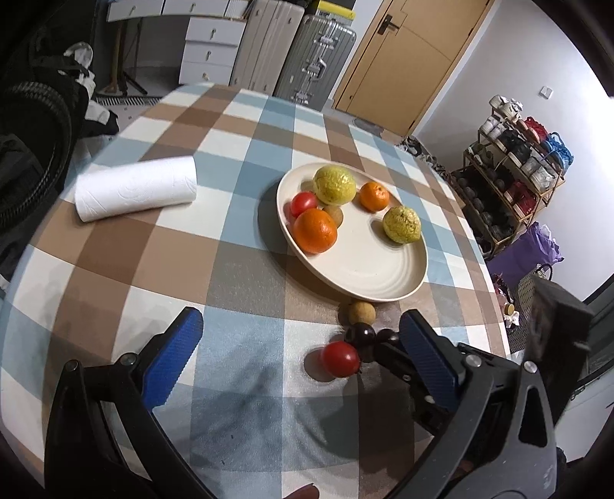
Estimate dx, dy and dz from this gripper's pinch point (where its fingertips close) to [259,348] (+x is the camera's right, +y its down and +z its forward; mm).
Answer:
(-31, 49, 36)

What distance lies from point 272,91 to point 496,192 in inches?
62.09

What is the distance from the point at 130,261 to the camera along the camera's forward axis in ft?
0.536

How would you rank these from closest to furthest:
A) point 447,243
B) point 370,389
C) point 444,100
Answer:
point 370,389
point 447,243
point 444,100

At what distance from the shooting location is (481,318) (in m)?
0.286

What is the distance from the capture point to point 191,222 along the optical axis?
0.210 m

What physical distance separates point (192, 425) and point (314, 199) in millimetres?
234

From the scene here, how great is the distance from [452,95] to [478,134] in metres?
0.811

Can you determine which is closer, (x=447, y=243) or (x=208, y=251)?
(x=208, y=251)

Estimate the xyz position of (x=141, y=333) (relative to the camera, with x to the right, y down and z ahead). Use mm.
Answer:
(-119, 69, 137)

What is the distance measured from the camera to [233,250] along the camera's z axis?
210 millimetres

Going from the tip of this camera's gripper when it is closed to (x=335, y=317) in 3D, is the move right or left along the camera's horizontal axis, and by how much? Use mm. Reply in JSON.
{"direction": "right", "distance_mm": 33}

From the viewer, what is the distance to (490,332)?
10.78 inches

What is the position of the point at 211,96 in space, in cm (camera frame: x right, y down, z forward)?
(-17.8, -28.6, 38.2)

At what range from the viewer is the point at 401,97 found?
180.7 centimetres

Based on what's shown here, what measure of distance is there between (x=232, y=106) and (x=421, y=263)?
41.1cm

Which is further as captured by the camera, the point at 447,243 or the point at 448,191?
the point at 448,191

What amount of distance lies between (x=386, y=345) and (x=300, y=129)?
0.379 m

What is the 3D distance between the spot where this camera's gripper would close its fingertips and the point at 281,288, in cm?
7.7

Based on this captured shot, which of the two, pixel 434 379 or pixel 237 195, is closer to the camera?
pixel 434 379

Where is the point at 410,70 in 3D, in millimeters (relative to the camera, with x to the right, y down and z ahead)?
(1003, -1552, 1557)

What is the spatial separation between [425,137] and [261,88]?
1716mm

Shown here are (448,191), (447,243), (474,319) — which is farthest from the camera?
(448,191)

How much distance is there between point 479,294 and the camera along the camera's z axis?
0.317m

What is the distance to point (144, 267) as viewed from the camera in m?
0.167

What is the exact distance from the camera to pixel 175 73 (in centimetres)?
139.9

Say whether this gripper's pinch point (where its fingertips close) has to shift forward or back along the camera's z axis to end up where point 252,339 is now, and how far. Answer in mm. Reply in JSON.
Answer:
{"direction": "forward", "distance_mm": 39}
